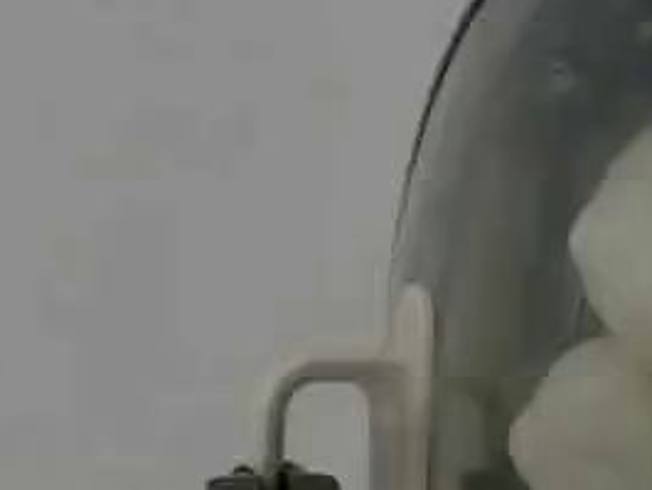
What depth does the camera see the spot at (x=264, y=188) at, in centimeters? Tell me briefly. The camera is separated from the spot at (x=264, y=188) by 53.5cm.
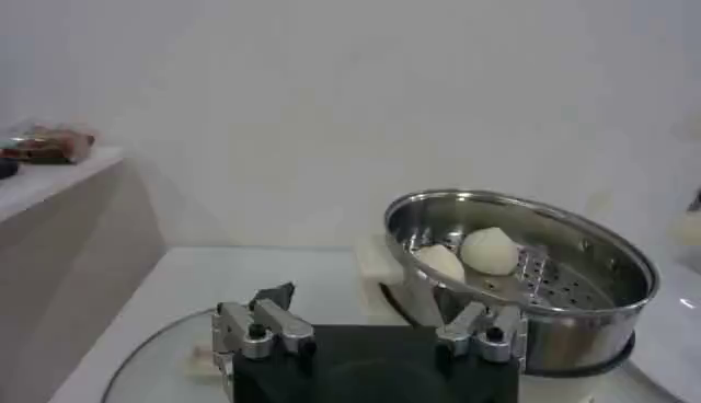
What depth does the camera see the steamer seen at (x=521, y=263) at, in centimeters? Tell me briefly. The camera is separated from the steamer seen at (x=521, y=263) by 51.1cm.
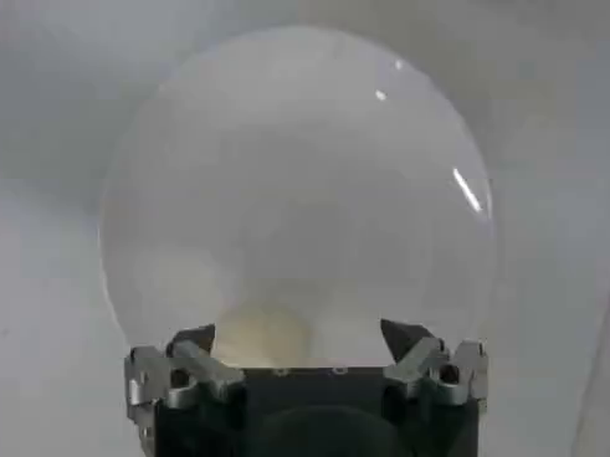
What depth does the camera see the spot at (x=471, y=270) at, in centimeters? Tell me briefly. The camera is separated from the spot at (x=471, y=270) by 35.5cm.
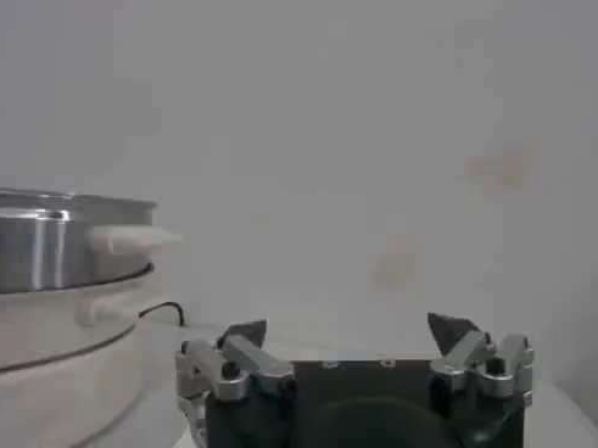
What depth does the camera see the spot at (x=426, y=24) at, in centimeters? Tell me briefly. The camera is separated from the spot at (x=426, y=24) by 59.2cm.
